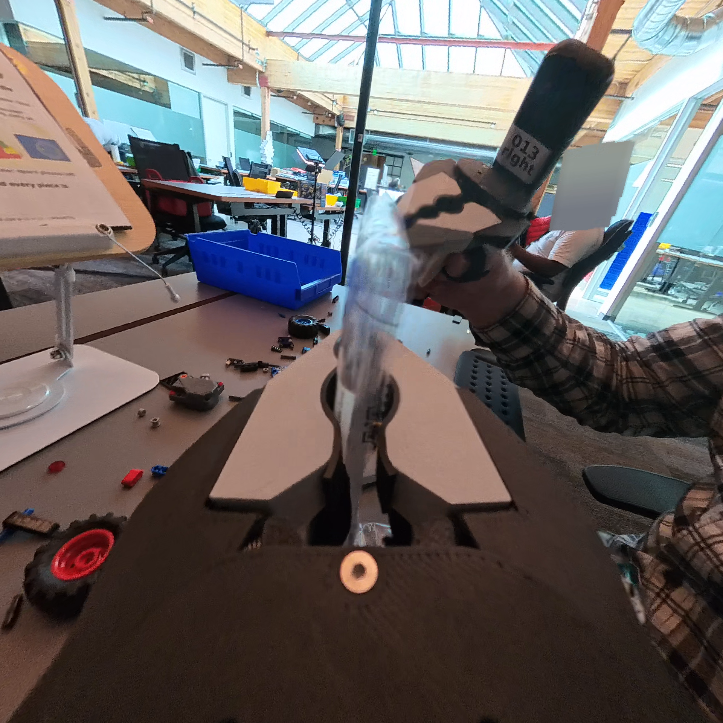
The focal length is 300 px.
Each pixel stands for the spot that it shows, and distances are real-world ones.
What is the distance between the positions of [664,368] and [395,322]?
0.431 m

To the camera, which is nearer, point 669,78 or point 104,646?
point 104,646

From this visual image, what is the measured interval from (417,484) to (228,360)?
0.429 m

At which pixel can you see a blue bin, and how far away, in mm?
(266, 262), 615 mm

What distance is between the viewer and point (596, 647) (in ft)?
0.136

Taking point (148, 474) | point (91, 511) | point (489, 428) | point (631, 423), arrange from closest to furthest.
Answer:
point (489, 428), point (91, 511), point (148, 474), point (631, 423)

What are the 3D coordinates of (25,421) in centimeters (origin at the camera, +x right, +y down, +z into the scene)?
(-32.6, 5.9, 29.4)

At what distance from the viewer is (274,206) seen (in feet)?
9.211

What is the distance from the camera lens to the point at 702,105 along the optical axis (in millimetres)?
3401

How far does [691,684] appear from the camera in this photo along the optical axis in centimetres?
23.1

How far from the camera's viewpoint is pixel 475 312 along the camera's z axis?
0.330 m

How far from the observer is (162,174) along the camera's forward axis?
8.813 ft

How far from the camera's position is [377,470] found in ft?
0.252

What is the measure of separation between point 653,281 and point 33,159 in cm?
464.4

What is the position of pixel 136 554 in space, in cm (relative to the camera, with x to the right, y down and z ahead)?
(-4.1, 3.5, 5.5)

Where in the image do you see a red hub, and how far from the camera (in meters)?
(76, 559), 0.196 meters

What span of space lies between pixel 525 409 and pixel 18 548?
202.3 cm

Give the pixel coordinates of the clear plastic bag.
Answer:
(371,281)

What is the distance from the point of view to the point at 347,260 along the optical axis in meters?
1.643

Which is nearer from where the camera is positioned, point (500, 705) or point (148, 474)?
point (500, 705)
